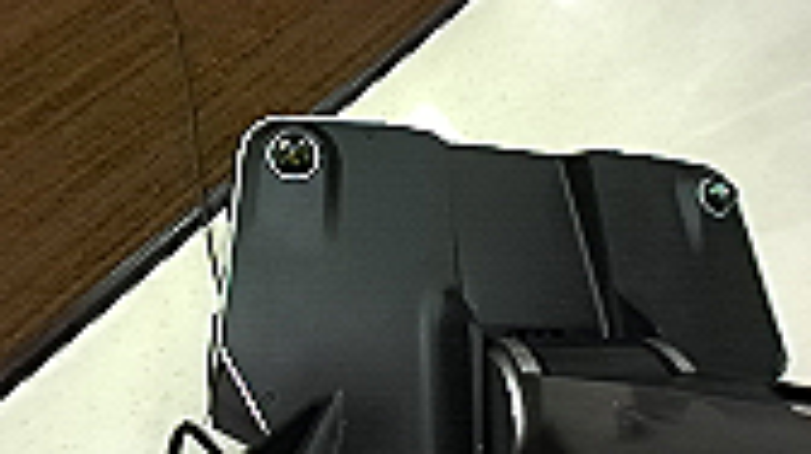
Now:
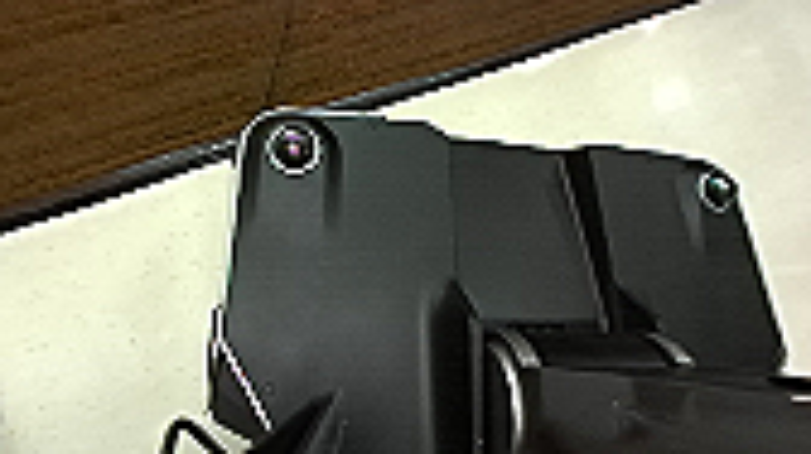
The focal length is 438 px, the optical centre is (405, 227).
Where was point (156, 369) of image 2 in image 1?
out of view
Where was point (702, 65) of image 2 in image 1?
out of view
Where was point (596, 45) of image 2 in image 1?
out of view
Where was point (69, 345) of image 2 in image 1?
out of view
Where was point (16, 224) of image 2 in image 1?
out of view
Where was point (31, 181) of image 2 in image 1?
out of view
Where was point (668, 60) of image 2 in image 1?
out of view
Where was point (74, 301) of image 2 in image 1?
out of view
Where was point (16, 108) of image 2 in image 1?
out of view
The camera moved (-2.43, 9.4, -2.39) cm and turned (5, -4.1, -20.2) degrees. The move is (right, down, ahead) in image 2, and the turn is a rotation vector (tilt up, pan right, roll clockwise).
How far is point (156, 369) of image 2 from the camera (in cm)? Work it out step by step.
Match in image 1: out of view, so can't triangulate
Depth ≈ 62.1 cm
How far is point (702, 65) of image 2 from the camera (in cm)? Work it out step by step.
Match in image 1: out of view, so can't triangulate
Depth ≈ 108.7 cm
